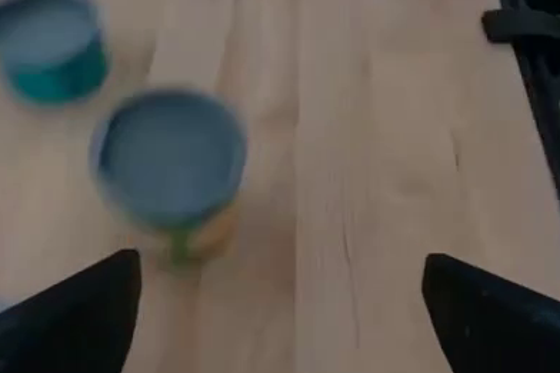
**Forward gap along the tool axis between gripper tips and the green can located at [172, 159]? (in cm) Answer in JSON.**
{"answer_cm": 9.1}

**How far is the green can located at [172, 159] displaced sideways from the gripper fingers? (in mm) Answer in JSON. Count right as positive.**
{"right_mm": -43}

